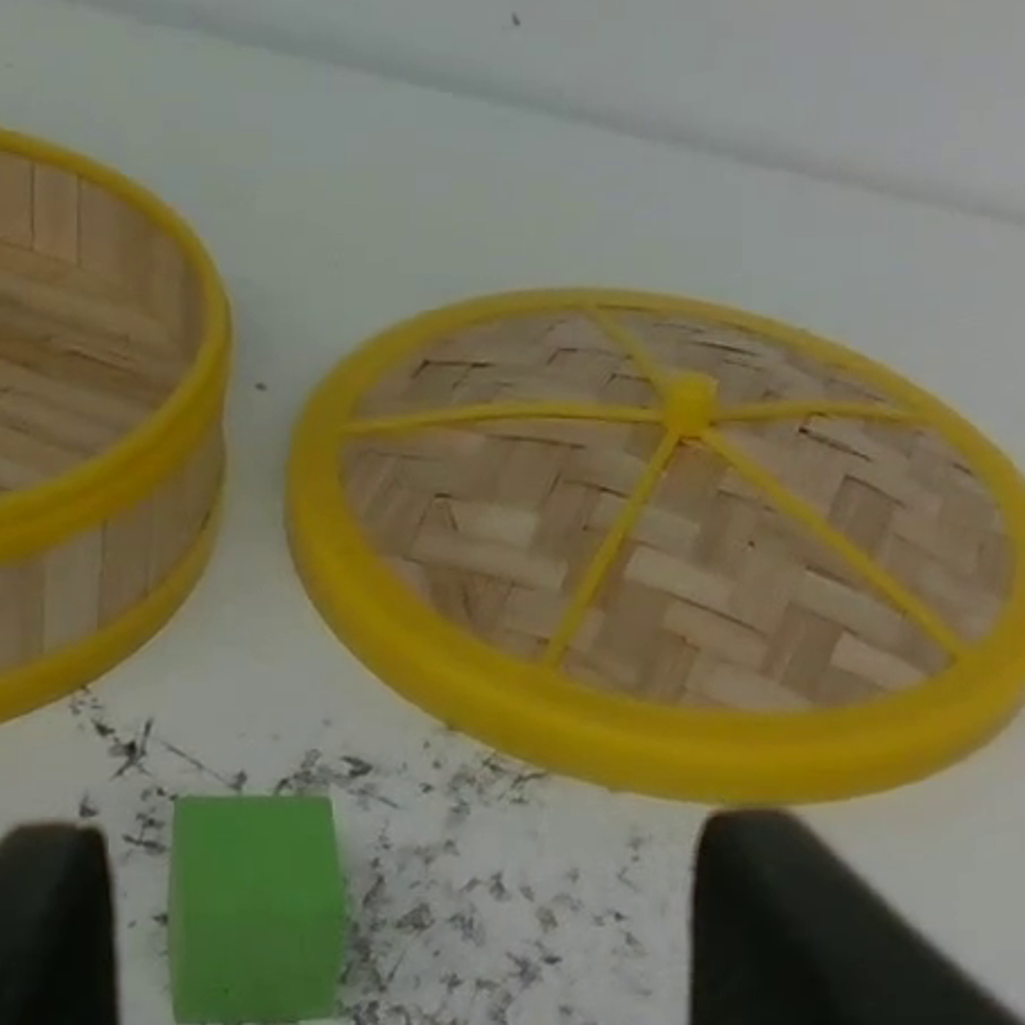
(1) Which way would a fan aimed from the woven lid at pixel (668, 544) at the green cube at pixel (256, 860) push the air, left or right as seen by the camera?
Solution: Left
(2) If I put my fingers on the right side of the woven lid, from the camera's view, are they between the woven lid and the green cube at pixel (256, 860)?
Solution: No
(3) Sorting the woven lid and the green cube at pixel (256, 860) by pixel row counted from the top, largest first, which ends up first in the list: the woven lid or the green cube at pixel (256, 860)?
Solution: The green cube
